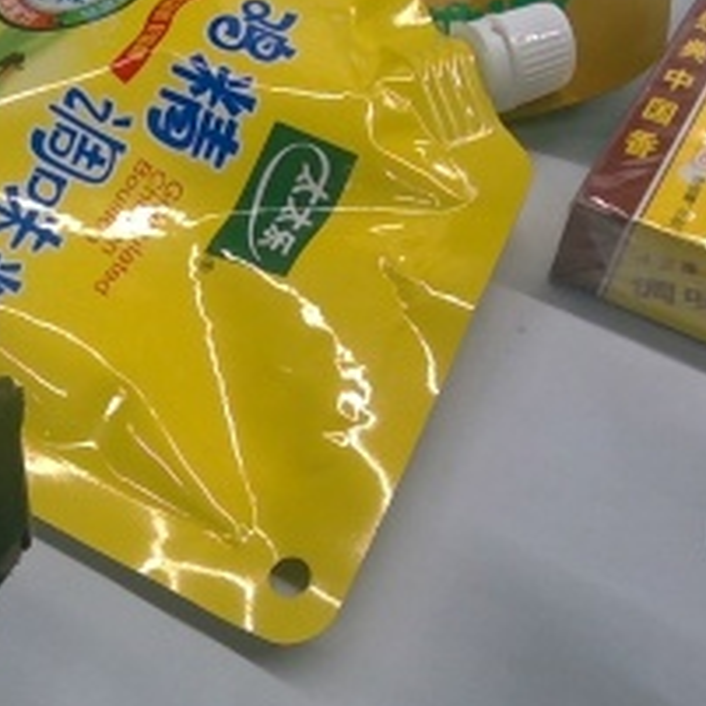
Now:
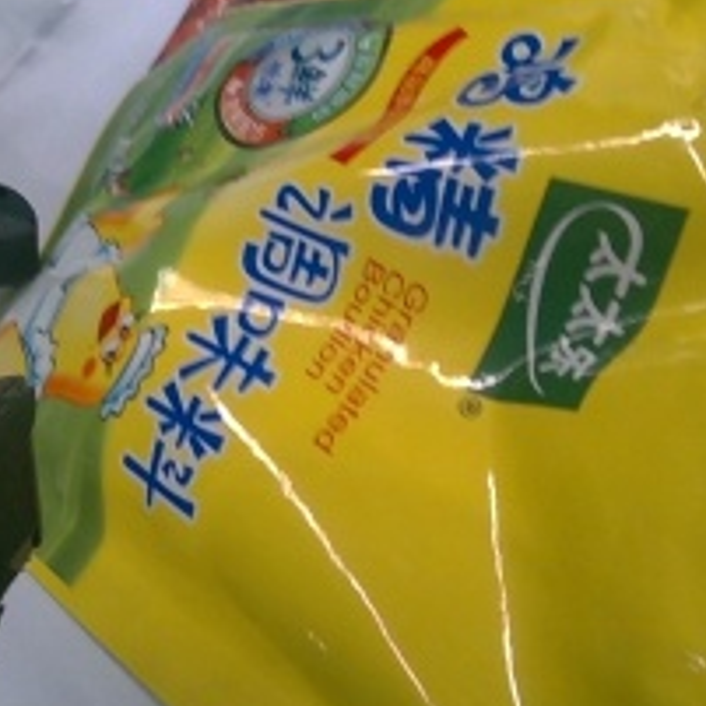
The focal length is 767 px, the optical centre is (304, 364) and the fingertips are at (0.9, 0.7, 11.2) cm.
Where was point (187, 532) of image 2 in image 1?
out of view
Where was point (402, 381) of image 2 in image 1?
[159, 247]
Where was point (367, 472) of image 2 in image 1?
[133, 310]
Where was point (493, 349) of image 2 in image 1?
[226, 228]
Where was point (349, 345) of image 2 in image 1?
[120, 219]
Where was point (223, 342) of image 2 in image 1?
[16, 209]
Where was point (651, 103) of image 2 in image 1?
[342, 81]
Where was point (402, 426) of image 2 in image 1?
[159, 278]
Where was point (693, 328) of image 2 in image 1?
[354, 227]
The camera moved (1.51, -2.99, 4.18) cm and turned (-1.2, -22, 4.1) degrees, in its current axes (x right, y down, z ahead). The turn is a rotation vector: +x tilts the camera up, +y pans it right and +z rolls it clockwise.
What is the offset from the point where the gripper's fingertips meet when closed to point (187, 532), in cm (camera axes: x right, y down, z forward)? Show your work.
In image 1: out of view, so can't triangulate
Depth by eye ≈ 12.0 cm
Right of the camera = (x - centre x) * depth / focal length = (187 - 304) * 12.0 / 767 = -1.8 cm
Down from the camera = (y - centre y) * depth / focal length = (532 - 364) * 12.0 / 767 = 2.6 cm
From the fingertips = (right, down, depth) - fingertips = (-1.8, 2.6, 12.0) - (0.9, 0.7, 11.2) = (-2.7, 1.9, 0.8) cm
Between the fingers? no
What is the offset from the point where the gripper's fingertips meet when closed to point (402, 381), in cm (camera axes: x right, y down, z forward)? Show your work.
In image 1: (159, 247)
Lens distortion: small
With the camera's turn undone = (159, 247) rotated by (1.2, 22, -4.1) degrees = (448, 230)
Parallax in y = 230 - 381 = -151 px
Pixels from centre = 230 - 364 = -134 px
Depth = (focal length * move down - pixels from centre * move ahead) / parallax = (767 * (-2.99) - (-134) * 4.18) / (-151) = (-2293.33 - (-560.12)) / (-151) = -1733.21 / (-151) = 11.5 cm
Right of the camera = (x - centre x) * depth / focal length = (402 - 304) * 11.5 / 767 = 1.5 cm
Down from the camera = (y - centre y) * depth / focal length = (381 - 364) * 11.5 / 767 = 0.3 cm
From the fingertips = (right, down, depth) - fingertips = (1.5, 0.3, 11.5) - (0.9, 0.7, 11.2) = (0.6, -0.4, 0.3) cm
Between the fingers? yes
